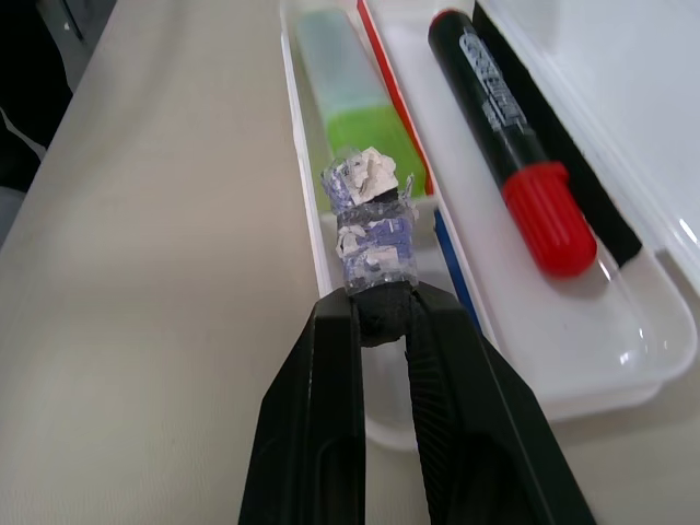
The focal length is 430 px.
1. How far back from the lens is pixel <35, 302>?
0.147 m.
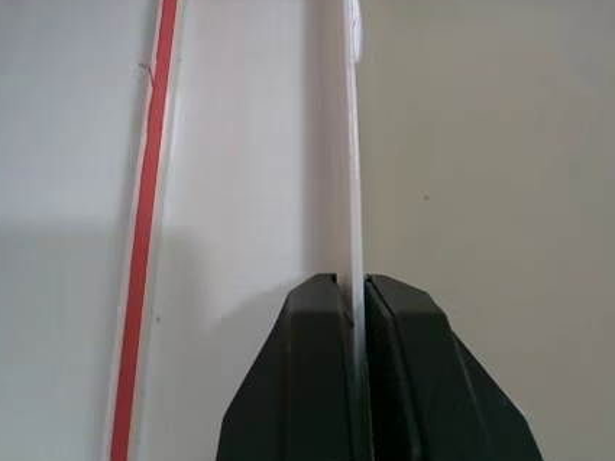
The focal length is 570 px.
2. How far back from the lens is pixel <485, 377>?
0.072 m.
